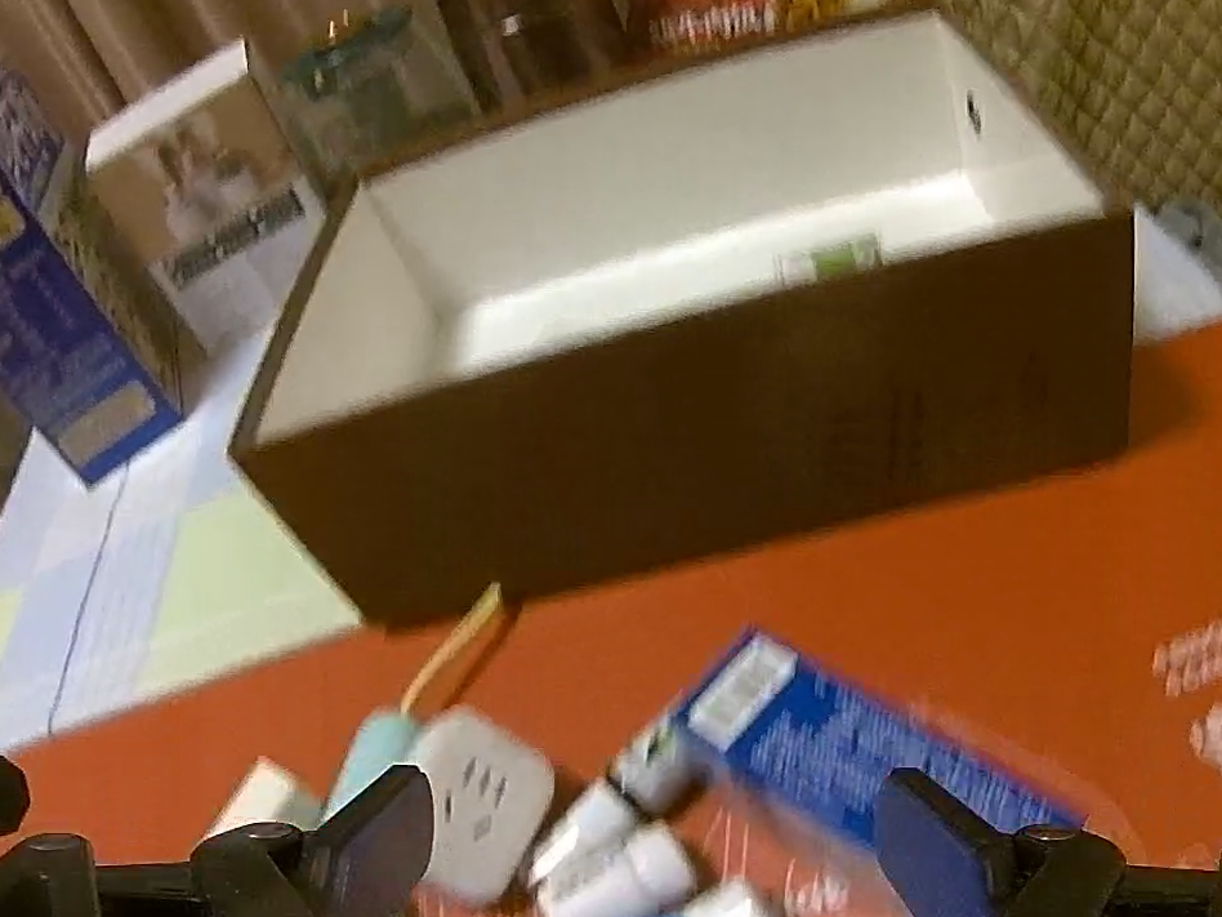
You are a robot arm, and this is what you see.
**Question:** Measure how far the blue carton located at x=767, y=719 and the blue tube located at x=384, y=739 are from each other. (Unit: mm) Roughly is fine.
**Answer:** Roughly 159mm in a straight line.

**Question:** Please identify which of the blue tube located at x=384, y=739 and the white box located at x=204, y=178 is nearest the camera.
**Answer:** Looks like the blue tube.

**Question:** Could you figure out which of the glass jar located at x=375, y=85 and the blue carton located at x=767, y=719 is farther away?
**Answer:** The glass jar is deeper.

